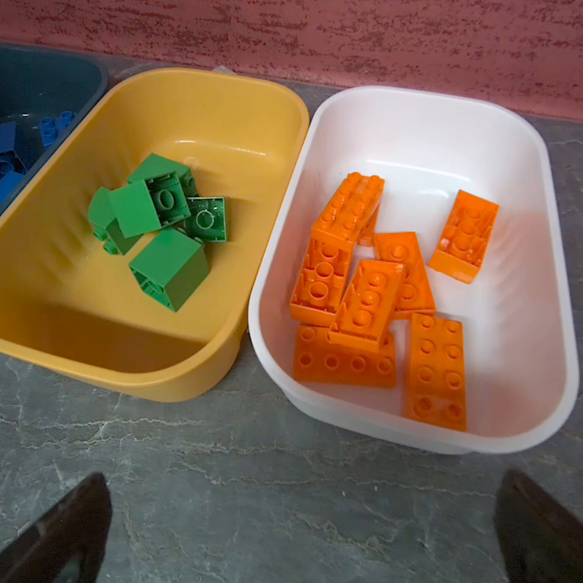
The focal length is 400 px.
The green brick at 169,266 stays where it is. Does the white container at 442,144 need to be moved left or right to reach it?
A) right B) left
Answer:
B)
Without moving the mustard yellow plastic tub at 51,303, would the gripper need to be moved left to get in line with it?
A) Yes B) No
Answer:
A)
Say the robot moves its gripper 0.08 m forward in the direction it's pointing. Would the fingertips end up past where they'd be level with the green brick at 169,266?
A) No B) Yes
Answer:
A)
